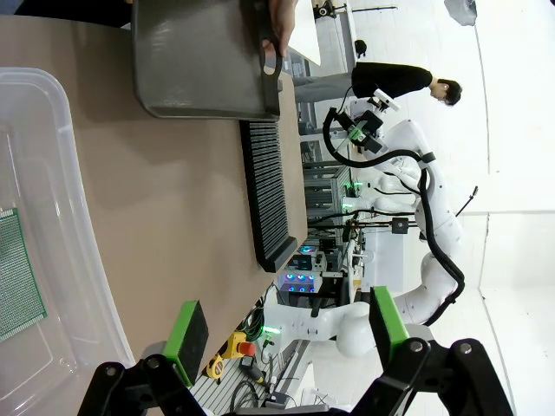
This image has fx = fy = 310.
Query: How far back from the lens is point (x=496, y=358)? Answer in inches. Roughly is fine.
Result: 114 in
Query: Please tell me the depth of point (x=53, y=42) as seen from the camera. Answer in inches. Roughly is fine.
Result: 10 in
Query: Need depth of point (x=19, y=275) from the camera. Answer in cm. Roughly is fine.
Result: 24 cm
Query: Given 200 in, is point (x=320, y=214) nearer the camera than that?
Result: yes
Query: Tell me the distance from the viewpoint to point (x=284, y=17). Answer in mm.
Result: 530 mm
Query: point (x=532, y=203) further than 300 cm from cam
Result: yes
